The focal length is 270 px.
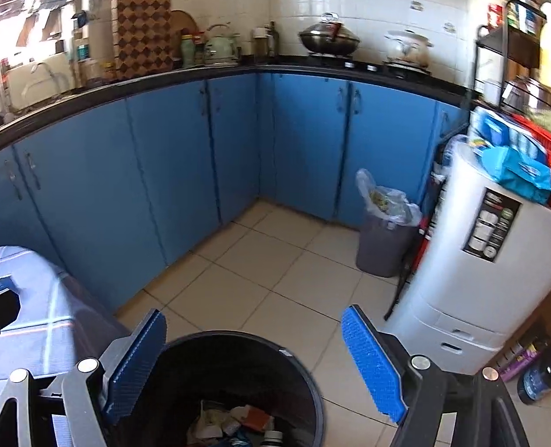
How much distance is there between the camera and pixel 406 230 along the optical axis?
93.9 centimetres

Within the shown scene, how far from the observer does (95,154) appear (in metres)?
0.625

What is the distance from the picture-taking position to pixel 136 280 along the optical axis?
36.13 inches

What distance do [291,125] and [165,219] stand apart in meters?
0.715

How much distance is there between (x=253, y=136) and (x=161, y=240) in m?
0.683

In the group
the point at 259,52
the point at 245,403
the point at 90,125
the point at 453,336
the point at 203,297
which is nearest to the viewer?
the point at 245,403

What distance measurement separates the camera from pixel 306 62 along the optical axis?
137.4 cm

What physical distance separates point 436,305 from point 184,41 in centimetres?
165.4

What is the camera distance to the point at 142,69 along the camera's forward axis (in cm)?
99.1

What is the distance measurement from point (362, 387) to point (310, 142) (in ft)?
3.393

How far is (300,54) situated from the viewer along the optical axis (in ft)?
4.825

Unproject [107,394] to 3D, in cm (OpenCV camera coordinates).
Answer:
(-4.8, 4.9, 5.4)

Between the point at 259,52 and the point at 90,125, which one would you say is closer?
the point at 90,125

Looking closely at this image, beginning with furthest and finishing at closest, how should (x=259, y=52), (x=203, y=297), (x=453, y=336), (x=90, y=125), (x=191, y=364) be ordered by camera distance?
(x=259, y=52), (x=203, y=297), (x=90, y=125), (x=453, y=336), (x=191, y=364)

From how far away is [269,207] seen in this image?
1539mm

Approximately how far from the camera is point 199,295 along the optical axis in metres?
0.996

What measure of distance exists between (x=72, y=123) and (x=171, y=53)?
0.799 metres

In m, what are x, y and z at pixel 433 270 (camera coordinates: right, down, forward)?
(0.347, 0.097, 0.510)

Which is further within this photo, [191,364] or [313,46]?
[313,46]

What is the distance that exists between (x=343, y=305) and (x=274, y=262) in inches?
14.10

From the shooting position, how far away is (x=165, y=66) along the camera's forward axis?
3.560 feet

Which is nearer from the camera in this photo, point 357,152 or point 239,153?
point 357,152

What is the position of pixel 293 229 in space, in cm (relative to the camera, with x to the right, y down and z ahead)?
(9.1, 3.0, 137.4)
